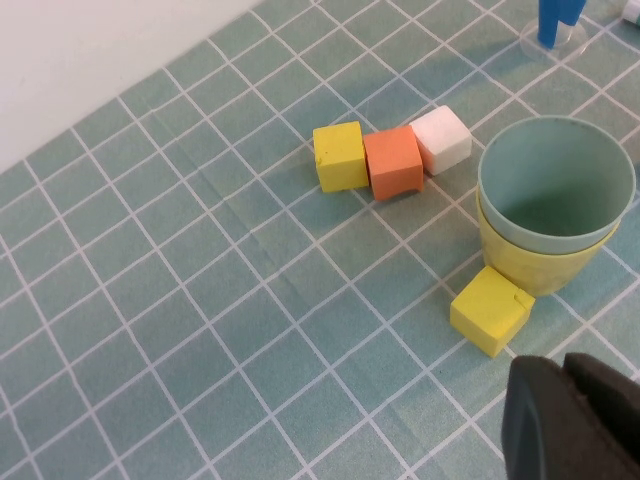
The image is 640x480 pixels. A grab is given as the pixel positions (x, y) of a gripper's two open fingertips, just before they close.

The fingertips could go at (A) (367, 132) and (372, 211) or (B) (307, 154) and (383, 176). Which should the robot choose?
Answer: A

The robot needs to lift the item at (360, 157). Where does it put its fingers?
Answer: [[366, 133], [373, 210]]

